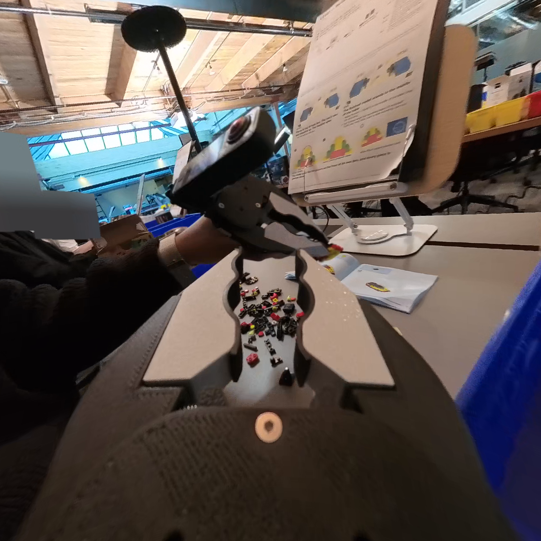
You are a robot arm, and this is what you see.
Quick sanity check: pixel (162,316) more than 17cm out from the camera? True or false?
false
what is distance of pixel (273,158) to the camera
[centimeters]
It's roughly 238.1cm from the lens.
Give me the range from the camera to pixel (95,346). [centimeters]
That's 27.5cm.
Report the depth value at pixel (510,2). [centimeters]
Maybe 373.5cm.
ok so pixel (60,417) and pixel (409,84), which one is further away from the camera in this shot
Looks like pixel (409,84).
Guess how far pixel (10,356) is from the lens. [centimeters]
Approximately 23.5cm.
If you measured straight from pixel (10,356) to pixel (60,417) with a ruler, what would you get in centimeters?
It's about 8.2cm.
